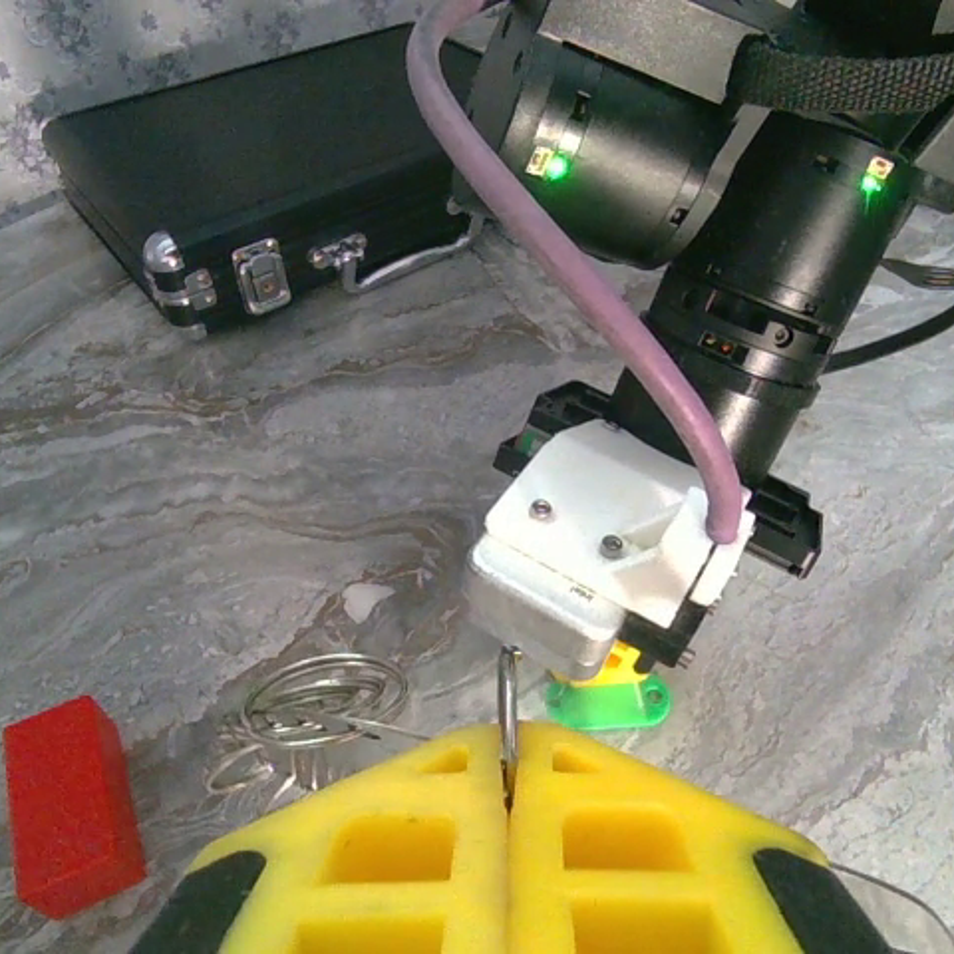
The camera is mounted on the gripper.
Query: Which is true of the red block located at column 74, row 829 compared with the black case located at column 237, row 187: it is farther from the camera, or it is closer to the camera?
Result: closer
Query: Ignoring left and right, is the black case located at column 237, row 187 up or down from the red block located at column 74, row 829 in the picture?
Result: up
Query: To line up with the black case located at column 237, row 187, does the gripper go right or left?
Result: left
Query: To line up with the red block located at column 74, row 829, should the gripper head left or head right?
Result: left
